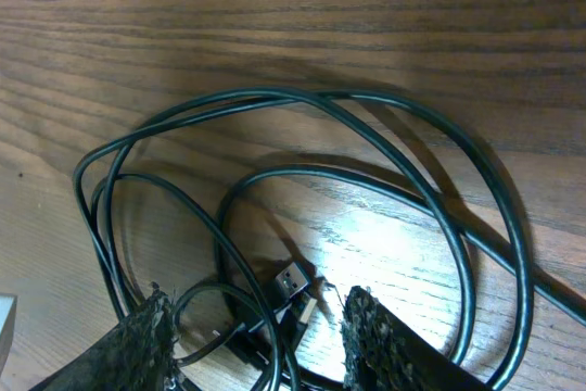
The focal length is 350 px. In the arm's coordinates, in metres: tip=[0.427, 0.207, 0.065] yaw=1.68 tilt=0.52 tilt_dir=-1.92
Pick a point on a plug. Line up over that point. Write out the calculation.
Plug: at (287, 285)
Spot straight below the gripper: (327, 242)
Offset right in the image ≈ -0.016 m
Offset up in the image ≈ -0.021 m
Image right, in the arm's axes = (cos(yaw), sin(yaw)) = (cos(1.68), sin(1.68)) = (-0.109, 0.994)
Image up, in the arm's axes = (-sin(yaw), cos(yaw)) = (-0.994, -0.109)
Move = offset right × image right + offset up × image up = -0.016 × (-0.109, 0.994) + (-0.021) × (-0.994, -0.109) = (0.023, -0.014) m
Target = tip + move = (0.427, 0.207) + (0.023, -0.014) = (0.450, 0.193) m
Length of the move = √(0.023² + (-0.014)²) = 0.027 m
Lined up to begin with (within 0.02 m)? 0.027 ≥ 0.02, so no
